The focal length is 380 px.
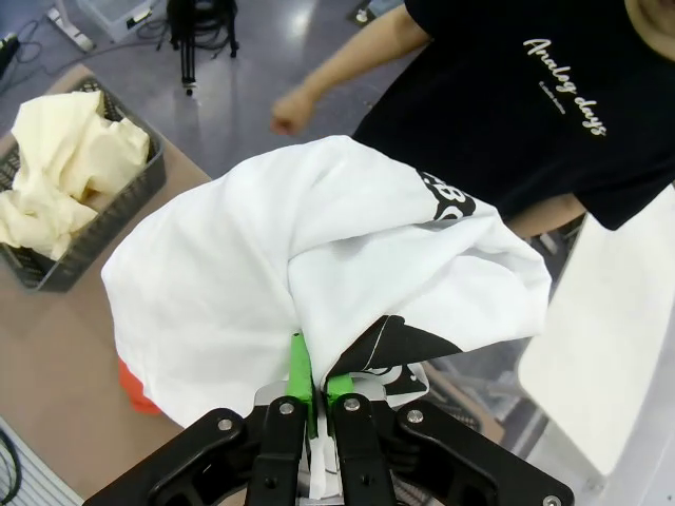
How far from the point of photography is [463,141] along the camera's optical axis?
51.3 cm

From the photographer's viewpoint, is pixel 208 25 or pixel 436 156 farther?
pixel 208 25

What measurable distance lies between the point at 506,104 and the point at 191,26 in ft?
5.352

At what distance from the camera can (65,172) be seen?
424mm

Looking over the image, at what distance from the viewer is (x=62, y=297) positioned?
530 millimetres

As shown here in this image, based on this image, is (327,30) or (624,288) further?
(327,30)

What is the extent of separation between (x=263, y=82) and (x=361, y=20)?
72.8 cm

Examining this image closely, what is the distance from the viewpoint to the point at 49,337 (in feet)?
1.678

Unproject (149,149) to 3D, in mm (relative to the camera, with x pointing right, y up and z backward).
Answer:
(-289, 173, -525)

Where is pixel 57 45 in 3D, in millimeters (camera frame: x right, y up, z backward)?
(-1445, 1116, -1367)

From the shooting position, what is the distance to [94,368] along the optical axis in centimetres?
52.8

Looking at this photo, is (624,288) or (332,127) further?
(332,127)

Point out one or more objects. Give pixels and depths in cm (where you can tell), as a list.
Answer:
- black T-shirt [527, 95]: 39.7 cm
- cloth [273, 254]

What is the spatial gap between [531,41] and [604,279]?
0.796 m

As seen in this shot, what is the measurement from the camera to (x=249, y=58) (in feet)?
5.378

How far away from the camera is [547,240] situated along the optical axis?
193.5cm

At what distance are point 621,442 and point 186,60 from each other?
2.039 meters

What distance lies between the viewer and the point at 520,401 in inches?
68.95
